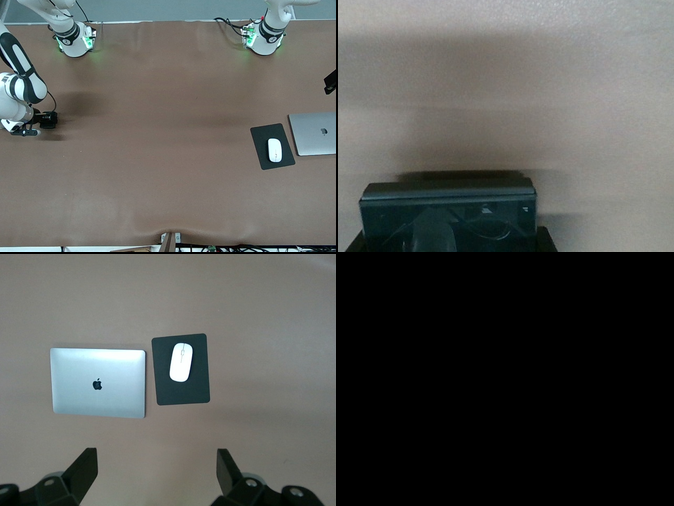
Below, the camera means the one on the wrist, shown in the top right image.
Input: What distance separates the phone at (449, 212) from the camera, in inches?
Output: 5 inches
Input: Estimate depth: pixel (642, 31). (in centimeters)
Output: 13 centimeters
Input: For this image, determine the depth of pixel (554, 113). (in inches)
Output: 6 inches
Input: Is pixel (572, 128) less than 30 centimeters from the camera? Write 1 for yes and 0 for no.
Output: 1
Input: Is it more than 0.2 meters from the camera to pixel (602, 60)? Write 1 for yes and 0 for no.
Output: 0
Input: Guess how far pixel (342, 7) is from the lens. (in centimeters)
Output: 12 centimeters
